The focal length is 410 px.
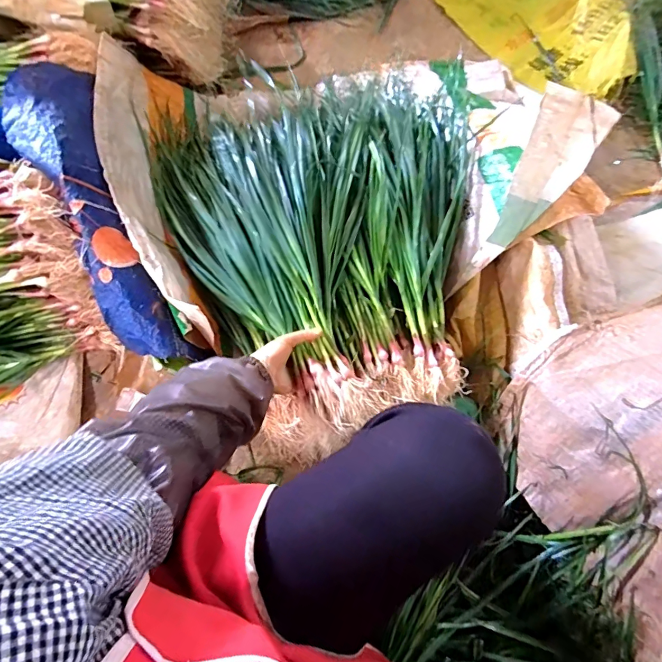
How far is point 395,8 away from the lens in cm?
100.1

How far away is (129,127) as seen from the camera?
0.723 m

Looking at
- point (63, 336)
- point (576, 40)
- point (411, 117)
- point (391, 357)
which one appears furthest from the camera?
point (576, 40)

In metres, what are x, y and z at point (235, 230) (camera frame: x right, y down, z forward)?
(-0.157, -0.165, 0.676)

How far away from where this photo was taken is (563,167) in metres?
0.615

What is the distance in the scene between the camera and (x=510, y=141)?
0.722 m

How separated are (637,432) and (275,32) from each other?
3.581 feet

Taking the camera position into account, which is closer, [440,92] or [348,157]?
[348,157]

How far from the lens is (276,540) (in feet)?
1.019

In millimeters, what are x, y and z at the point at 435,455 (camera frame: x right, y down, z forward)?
(71, 84, 277)

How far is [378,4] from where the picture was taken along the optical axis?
995 millimetres

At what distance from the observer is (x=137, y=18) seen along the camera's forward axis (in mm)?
780

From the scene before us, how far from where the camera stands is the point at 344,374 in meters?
0.611

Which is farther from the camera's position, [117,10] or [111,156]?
[117,10]

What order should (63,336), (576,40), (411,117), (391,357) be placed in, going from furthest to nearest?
(576,40) → (411,117) → (63,336) → (391,357)

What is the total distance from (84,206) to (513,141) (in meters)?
0.704

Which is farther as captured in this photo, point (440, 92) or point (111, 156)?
point (440, 92)

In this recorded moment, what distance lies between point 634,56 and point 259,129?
0.809 metres

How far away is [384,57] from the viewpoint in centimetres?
96.7

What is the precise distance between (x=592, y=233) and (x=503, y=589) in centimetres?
56.4

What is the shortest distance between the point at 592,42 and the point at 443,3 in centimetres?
36.4

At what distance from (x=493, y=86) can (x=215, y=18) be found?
2.004ft

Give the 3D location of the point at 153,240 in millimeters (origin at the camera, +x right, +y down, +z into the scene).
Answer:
(-279, -142, 644)
